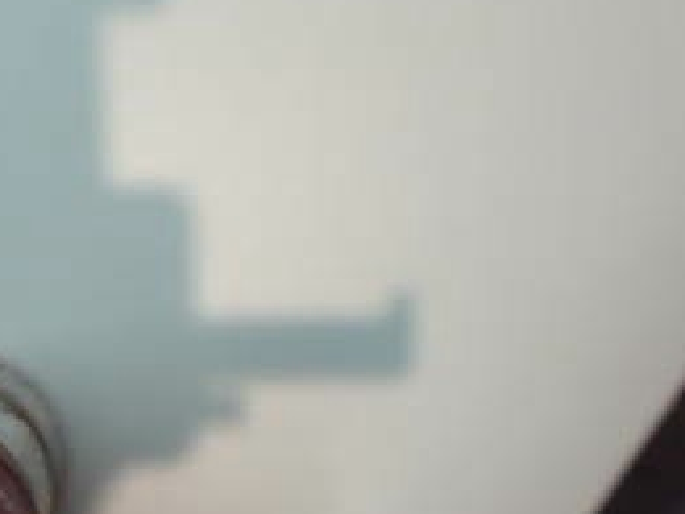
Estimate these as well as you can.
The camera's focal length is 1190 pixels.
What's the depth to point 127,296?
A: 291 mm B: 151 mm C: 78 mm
A
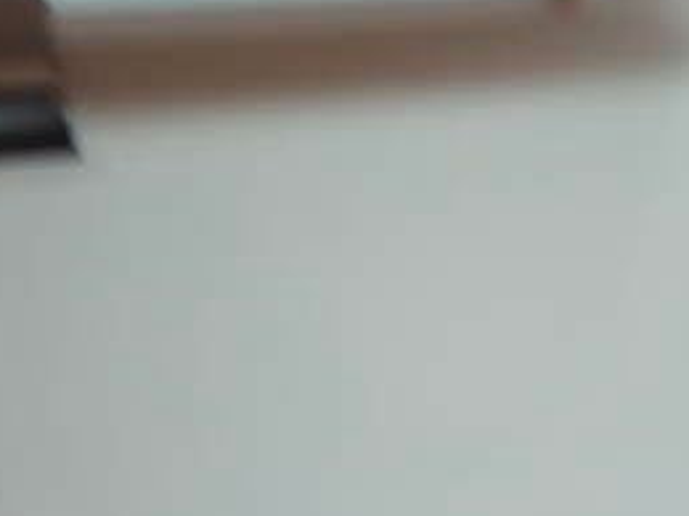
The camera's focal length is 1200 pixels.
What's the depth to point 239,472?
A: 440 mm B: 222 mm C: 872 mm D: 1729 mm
A
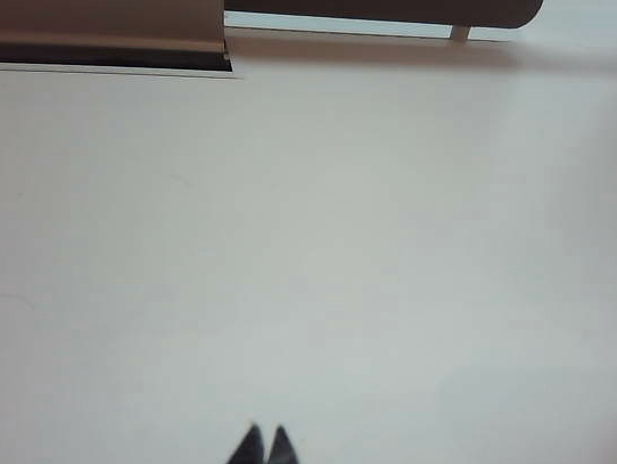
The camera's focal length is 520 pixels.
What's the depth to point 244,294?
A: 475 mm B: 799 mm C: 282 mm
C
